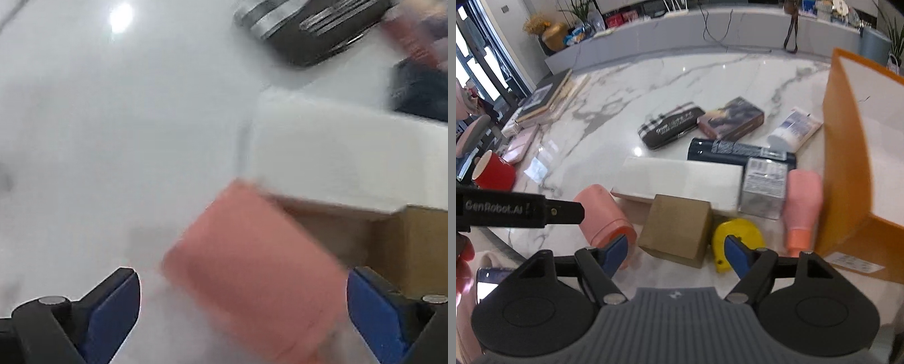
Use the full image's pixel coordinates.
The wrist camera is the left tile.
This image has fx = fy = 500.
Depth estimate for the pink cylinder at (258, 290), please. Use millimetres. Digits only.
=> 195
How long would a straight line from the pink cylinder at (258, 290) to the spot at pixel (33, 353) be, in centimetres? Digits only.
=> 12.4
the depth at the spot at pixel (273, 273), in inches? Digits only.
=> 7.7
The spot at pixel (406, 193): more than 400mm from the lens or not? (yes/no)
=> No
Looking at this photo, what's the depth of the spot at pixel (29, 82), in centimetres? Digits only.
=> 27.1
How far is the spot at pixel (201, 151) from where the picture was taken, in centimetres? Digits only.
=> 27.0
